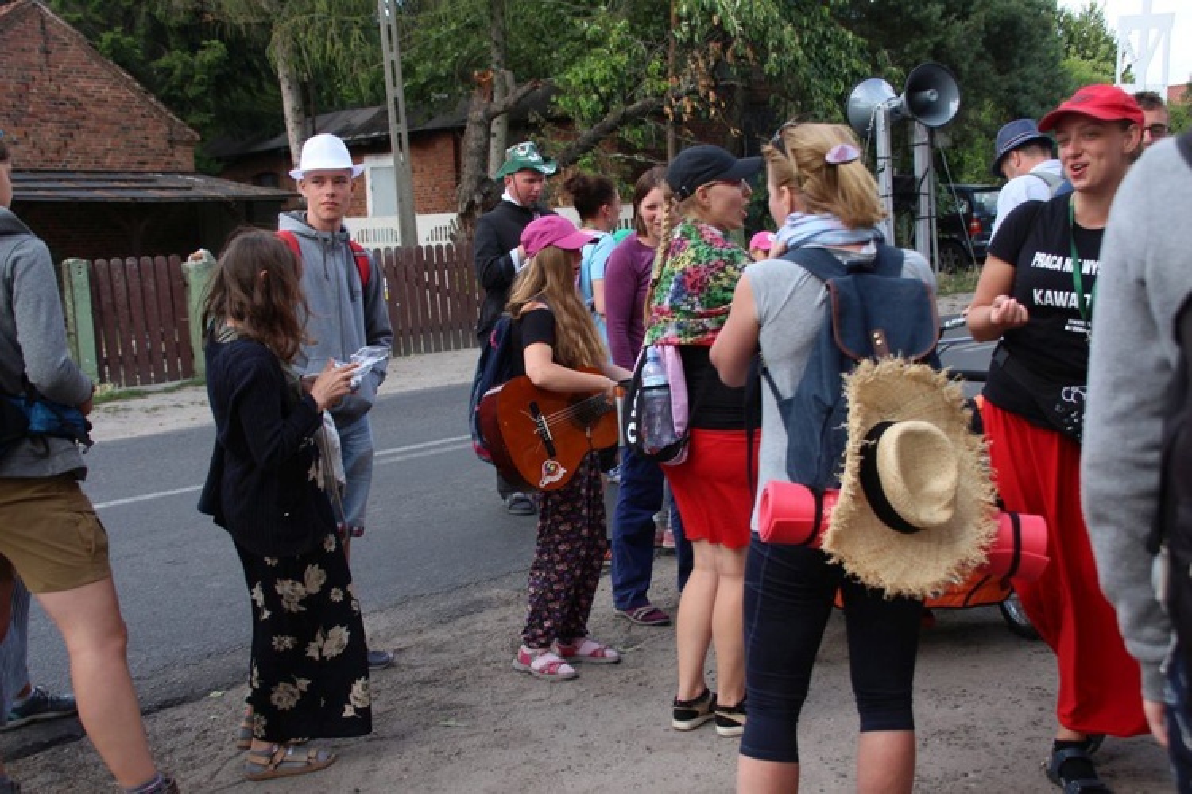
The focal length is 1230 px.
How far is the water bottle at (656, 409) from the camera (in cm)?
378.5
